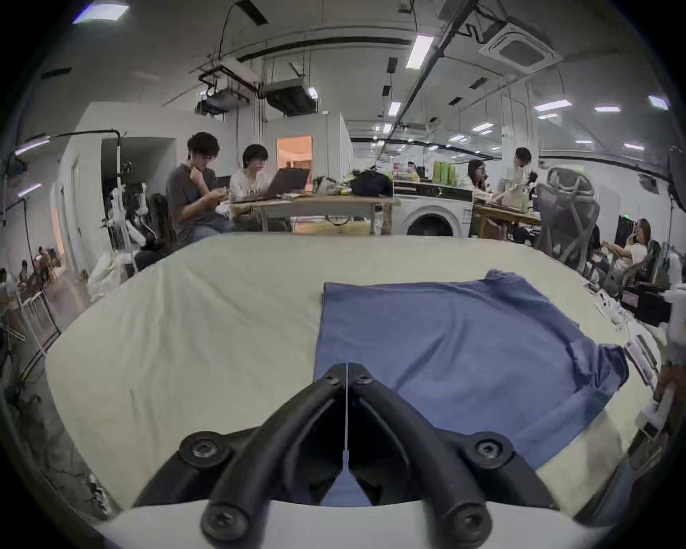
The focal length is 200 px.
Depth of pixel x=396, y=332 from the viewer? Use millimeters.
331 mm.

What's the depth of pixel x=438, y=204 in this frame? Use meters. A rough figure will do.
1.20 m.

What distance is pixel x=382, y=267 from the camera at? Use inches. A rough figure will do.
23 in.

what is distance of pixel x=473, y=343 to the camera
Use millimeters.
291 mm.

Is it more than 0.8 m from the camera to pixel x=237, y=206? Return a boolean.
True

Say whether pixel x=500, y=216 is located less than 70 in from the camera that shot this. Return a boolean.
True

